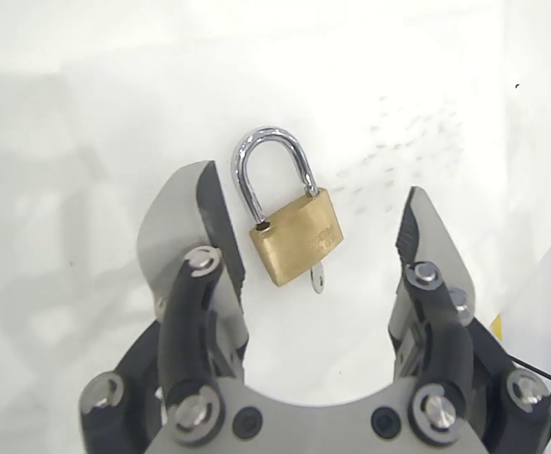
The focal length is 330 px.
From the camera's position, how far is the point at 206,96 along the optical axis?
142 mm

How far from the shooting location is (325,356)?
22.5 centimetres

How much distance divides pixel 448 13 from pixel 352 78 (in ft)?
0.341

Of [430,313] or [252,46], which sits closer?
[430,313]

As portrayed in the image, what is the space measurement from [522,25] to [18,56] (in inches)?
14.33

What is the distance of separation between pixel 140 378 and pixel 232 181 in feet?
0.325

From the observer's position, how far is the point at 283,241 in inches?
6.54

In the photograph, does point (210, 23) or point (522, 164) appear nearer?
point (210, 23)

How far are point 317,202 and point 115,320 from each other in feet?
0.344

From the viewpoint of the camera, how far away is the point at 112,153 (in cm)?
13.3

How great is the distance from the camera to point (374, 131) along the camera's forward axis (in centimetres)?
19.3

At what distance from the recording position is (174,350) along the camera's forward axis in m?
0.072

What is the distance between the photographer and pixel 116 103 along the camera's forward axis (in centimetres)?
12.8

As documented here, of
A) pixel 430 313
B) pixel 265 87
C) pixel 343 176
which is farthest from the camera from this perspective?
pixel 343 176

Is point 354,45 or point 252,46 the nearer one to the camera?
point 252,46

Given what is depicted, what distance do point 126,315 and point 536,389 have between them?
0.487ft

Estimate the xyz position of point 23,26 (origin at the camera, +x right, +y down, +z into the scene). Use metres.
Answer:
(-0.083, -0.066, 0.109)

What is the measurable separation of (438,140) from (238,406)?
0.226 metres

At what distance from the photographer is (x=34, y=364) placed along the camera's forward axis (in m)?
0.141

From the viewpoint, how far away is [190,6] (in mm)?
130

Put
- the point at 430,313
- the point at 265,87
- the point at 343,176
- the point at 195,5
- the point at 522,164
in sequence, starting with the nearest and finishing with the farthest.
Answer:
the point at 430,313
the point at 195,5
the point at 265,87
the point at 343,176
the point at 522,164

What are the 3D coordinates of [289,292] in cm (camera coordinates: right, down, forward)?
(0.8, 3.7, 19.3)

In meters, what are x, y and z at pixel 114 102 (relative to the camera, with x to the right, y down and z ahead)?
(-0.061, -0.047, 0.128)
